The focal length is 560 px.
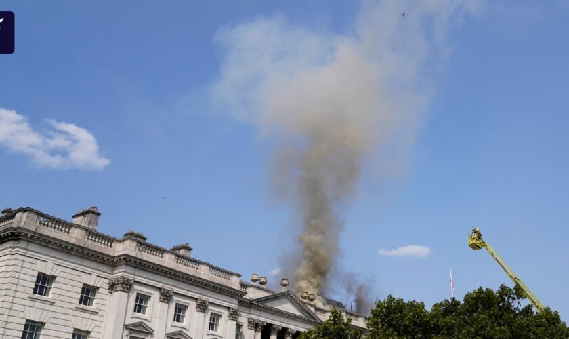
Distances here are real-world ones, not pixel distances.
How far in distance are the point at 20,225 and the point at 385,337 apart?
88.8 ft

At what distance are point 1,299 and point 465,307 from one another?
34.9 meters

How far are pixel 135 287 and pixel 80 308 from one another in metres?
4.35

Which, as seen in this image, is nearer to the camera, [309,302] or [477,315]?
[477,315]

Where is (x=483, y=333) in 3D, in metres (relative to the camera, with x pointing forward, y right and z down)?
(42.44, 15.16, 12.48)

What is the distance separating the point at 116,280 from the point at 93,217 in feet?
17.7

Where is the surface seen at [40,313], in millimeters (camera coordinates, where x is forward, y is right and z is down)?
(36469, -15900, 9399)

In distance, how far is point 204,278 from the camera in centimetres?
4653

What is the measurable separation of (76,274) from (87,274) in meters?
0.90

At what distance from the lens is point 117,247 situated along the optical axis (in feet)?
139

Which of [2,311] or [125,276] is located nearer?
[2,311]

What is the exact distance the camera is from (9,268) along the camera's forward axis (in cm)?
3578

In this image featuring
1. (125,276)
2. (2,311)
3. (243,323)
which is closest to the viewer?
(2,311)

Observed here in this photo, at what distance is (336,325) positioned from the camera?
40531 millimetres

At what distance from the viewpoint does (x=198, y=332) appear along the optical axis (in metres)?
44.8

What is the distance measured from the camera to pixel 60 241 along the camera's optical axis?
125 feet

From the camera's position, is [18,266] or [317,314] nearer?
[18,266]

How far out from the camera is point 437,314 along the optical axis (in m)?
45.5

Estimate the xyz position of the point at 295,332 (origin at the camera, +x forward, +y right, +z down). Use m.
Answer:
(54.97, 1.10, 16.03)

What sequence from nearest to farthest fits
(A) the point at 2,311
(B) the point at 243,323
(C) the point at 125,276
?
(A) the point at 2,311 → (C) the point at 125,276 → (B) the point at 243,323

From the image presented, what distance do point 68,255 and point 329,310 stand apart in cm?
2981

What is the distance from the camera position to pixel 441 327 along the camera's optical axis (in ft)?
144

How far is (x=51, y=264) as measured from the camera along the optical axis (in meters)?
37.8
